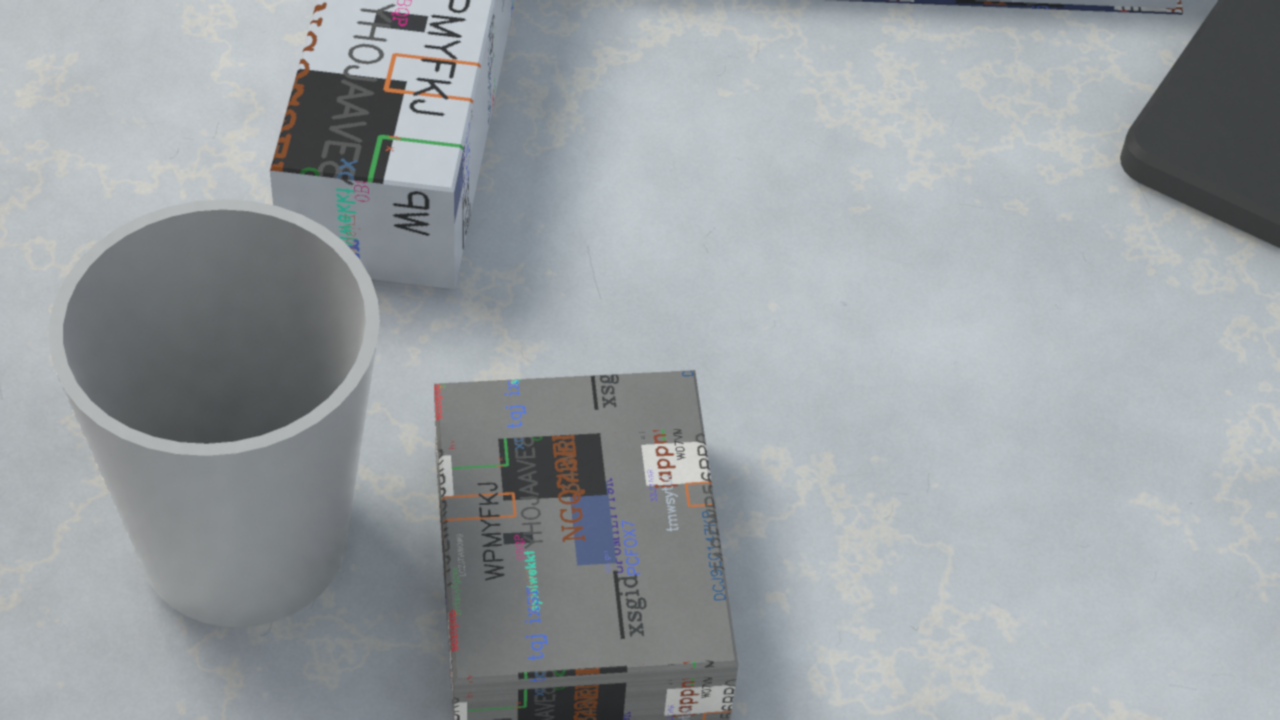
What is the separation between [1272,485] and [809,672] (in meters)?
0.131

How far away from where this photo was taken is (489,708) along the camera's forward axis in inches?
22.33

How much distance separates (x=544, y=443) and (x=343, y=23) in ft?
0.450

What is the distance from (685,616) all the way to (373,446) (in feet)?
0.337

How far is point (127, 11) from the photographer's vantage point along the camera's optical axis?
71.7 centimetres

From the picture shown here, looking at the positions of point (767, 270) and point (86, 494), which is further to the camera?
point (767, 270)

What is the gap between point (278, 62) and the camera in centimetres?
70.8

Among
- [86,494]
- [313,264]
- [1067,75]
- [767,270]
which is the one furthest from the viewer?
[1067,75]

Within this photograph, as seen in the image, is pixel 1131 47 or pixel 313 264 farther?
pixel 1131 47

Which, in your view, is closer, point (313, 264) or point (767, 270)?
point (313, 264)

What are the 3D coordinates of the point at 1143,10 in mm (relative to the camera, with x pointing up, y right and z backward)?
(101, 145, -736)

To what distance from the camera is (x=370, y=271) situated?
658 mm

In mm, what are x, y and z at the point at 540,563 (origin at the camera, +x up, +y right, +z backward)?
(-46, -22, -576)

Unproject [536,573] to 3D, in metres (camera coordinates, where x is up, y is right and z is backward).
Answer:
(-0.048, -0.023, -0.575)

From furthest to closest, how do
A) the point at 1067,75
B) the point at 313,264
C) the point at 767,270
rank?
the point at 1067,75, the point at 767,270, the point at 313,264

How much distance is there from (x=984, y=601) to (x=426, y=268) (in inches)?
6.51

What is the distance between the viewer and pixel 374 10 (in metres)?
0.667

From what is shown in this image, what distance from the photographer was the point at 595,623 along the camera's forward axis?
0.567 metres

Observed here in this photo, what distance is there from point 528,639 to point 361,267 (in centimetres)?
9.0

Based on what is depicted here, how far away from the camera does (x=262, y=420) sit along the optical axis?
61.1 centimetres

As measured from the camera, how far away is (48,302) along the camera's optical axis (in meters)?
0.652

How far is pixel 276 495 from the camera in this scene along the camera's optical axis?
1.790 feet

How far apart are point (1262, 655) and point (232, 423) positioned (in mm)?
251
